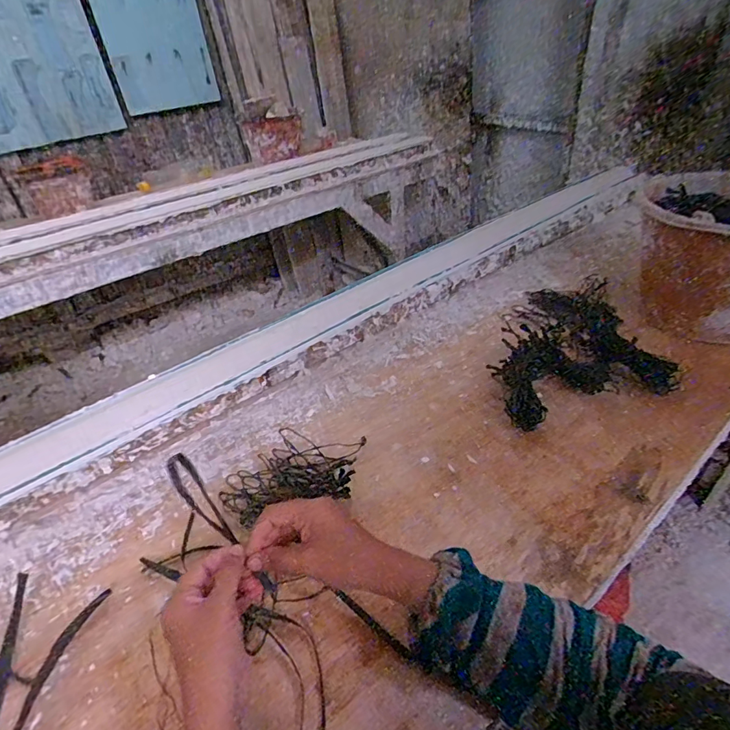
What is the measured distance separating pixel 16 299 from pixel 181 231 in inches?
18.36

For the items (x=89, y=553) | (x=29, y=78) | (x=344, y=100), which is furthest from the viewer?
(x=344, y=100)

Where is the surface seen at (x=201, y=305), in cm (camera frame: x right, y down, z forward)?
(-90.8, -33.2, 255.5)

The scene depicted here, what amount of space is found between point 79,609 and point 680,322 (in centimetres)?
96.6

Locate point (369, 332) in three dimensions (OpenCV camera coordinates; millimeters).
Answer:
(8, -56, 791)

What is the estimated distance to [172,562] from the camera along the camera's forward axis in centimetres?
48.7

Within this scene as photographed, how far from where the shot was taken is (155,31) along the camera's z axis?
1.941m

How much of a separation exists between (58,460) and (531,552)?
55.6 centimetres

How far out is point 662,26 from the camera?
3.495ft

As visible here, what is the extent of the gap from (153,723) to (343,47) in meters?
2.608

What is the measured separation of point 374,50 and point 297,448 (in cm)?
219.4

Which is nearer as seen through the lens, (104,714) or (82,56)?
(104,714)

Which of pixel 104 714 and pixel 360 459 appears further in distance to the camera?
pixel 360 459

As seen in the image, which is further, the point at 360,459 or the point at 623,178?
the point at 623,178

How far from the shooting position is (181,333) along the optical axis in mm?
2455

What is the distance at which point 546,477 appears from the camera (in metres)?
0.553

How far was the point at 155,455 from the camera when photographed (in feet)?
2.033

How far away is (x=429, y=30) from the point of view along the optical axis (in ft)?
6.093

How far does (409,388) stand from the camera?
0.695 meters

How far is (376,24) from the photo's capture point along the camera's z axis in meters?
2.058

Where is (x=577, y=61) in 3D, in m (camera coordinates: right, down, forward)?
(0.655, -0.934, 1.421)

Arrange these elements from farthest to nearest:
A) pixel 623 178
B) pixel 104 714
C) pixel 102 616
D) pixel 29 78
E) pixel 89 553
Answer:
pixel 29 78, pixel 623 178, pixel 89 553, pixel 102 616, pixel 104 714

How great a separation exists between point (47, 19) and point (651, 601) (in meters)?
2.765
